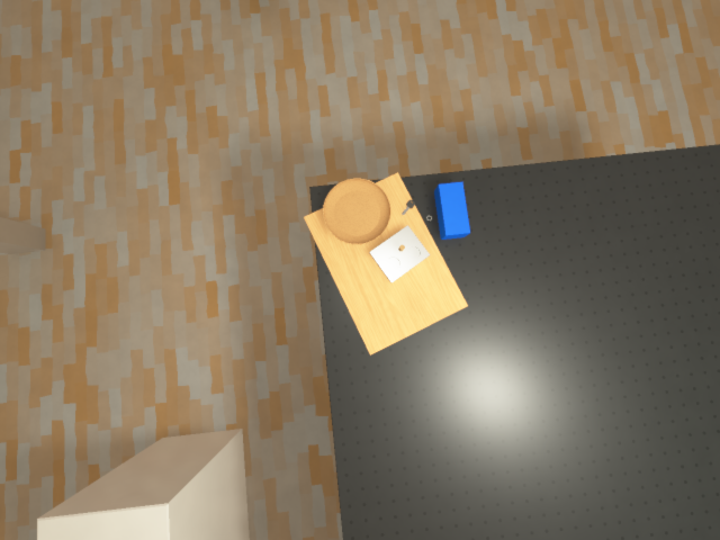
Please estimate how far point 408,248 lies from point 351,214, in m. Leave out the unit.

0.17

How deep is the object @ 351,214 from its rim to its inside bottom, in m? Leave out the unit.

0.02

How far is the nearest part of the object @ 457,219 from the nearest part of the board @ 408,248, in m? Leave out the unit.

0.05

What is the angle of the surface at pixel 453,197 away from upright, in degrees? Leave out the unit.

90

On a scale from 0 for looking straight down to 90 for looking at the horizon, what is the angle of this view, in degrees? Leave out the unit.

7

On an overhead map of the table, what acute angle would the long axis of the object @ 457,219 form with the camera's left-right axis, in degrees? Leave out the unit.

84

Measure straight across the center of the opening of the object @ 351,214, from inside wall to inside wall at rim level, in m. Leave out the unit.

0.17

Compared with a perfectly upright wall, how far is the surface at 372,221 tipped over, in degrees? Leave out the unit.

88

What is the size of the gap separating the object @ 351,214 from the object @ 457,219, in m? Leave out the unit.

0.12

